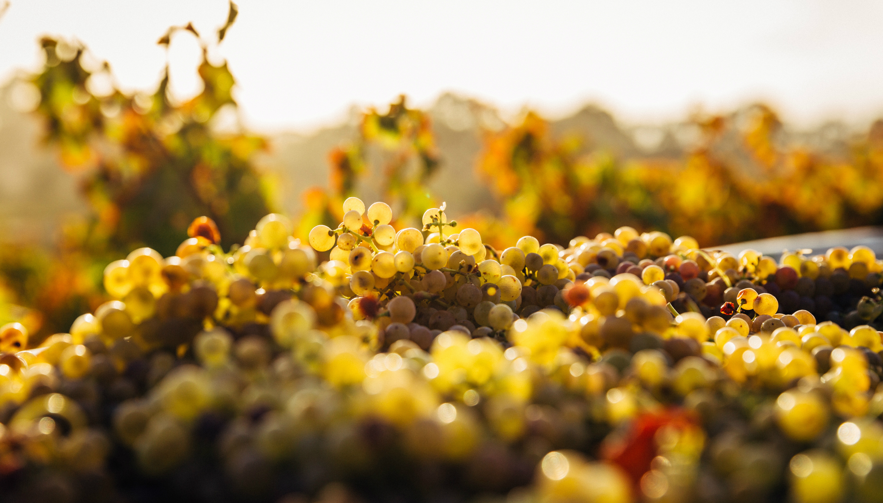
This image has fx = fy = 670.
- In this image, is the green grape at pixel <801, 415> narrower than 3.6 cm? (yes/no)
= Yes.
